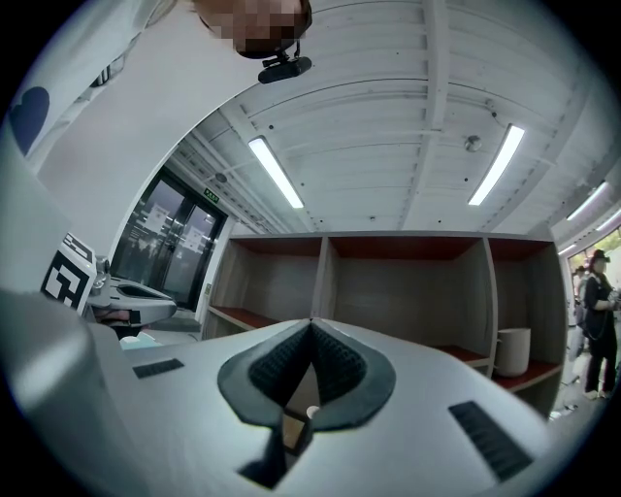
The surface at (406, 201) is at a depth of 2.20m.
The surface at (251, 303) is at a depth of 0.45m.
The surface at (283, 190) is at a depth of 1.94m.
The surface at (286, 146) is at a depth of 1.72m.
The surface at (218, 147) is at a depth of 1.73m.
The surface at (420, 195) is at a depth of 1.78m.
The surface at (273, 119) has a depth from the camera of 1.38m.
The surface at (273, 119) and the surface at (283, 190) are 0.92m apart.
